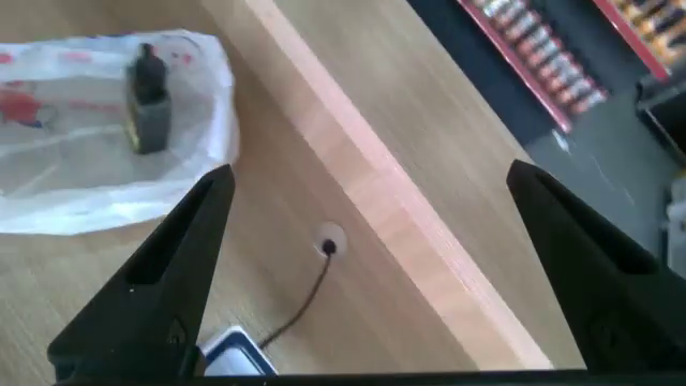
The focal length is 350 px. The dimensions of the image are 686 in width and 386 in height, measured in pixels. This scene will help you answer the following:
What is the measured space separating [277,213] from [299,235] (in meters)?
0.045

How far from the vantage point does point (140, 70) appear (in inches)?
14.55

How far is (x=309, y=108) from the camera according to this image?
1.821 ft

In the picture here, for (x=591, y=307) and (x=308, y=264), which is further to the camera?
(x=308, y=264)

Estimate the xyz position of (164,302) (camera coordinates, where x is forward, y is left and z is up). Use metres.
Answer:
(0.072, 0.037, -0.023)

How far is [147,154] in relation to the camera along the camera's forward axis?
1.460 ft

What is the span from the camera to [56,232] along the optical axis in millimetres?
351

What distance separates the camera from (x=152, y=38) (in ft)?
1.304

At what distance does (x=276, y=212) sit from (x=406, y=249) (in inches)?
8.46

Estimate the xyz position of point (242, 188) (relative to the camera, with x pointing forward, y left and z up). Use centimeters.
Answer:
(50.2, 14.2, 0.6)

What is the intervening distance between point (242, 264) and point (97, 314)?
1.329ft

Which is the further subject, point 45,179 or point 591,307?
point 45,179

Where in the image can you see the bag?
(65, 182)

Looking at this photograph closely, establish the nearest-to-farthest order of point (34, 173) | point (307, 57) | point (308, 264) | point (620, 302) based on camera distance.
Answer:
point (620, 302)
point (307, 57)
point (34, 173)
point (308, 264)

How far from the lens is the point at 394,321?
0.540 metres

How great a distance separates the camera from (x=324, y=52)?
0.291 metres

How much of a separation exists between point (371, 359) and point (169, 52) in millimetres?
476

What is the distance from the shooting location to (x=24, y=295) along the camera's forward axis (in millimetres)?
338
